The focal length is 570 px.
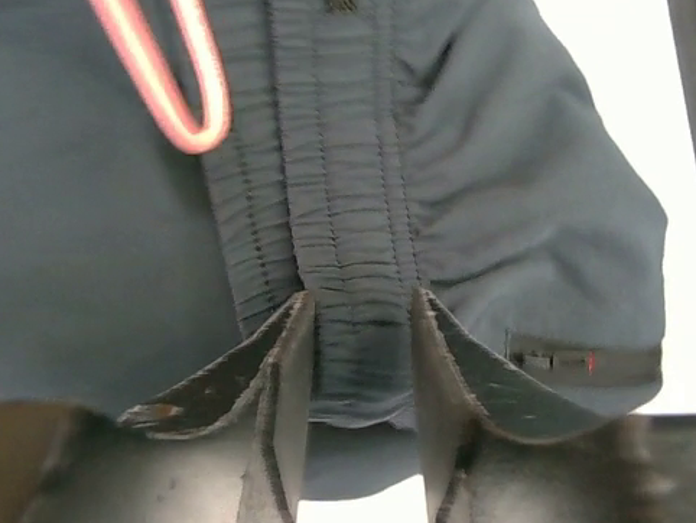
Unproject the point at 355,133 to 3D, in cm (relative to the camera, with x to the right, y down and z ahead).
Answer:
(0.2, -3.9, 17.2)

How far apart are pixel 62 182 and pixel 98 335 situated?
1.99 inches

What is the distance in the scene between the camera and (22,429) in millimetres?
35

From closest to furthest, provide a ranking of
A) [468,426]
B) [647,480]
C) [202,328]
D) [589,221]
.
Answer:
[647,480], [468,426], [589,221], [202,328]

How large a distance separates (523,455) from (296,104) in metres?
0.145

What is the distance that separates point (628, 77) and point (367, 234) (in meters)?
0.119

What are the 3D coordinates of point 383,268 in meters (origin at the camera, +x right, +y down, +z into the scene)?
(0.011, 0.002, 0.170)

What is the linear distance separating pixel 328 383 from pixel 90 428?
0.139m

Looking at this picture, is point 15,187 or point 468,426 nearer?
point 468,426

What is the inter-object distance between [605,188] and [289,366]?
12.6 cm

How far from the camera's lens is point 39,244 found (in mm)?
181

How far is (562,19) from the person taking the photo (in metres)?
0.197

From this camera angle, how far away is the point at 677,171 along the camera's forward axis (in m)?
0.208

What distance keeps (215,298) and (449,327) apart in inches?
4.04

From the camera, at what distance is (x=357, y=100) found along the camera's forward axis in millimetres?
173

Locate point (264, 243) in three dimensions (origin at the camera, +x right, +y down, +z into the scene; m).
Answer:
(-0.025, -0.006, 0.175)

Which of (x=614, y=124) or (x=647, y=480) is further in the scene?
(x=614, y=124)

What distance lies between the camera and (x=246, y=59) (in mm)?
173

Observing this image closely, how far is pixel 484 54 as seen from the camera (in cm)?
17.7

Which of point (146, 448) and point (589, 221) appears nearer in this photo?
point (146, 448)

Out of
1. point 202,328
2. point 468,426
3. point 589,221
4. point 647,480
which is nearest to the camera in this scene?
point 647,480

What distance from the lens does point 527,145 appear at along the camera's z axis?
0.177 meters

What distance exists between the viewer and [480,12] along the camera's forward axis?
0.178 meters
